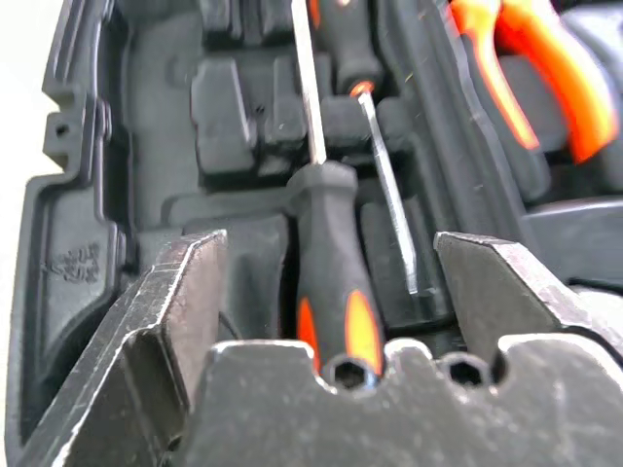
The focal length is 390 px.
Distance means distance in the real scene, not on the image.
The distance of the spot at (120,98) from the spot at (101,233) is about 7.0 cm.
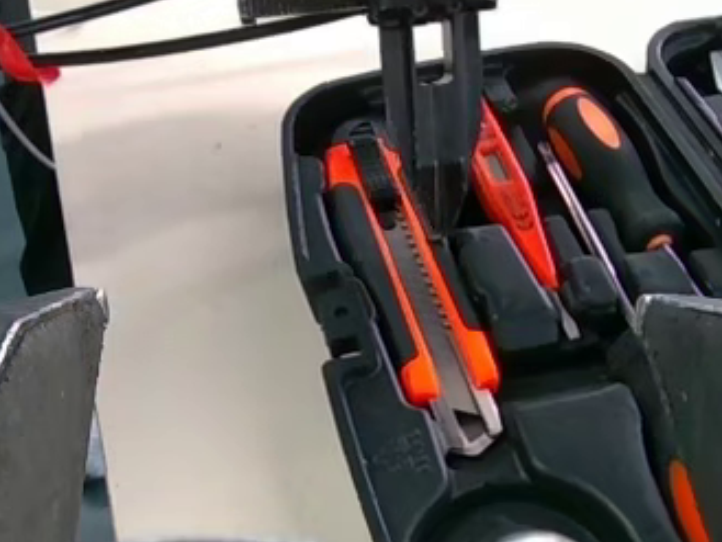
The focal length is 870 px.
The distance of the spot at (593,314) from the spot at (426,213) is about 6.4 cm.
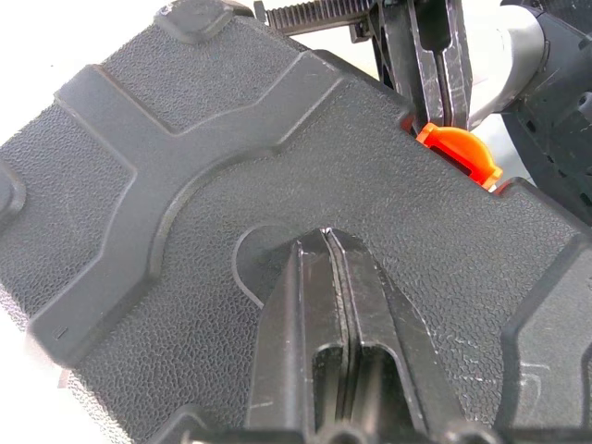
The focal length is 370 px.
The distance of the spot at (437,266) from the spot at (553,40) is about 24.5 cm.
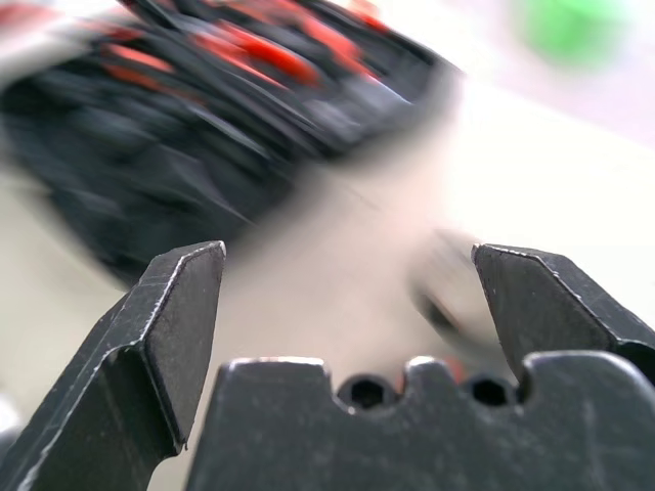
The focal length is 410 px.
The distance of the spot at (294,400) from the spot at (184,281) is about 3.6 cm.
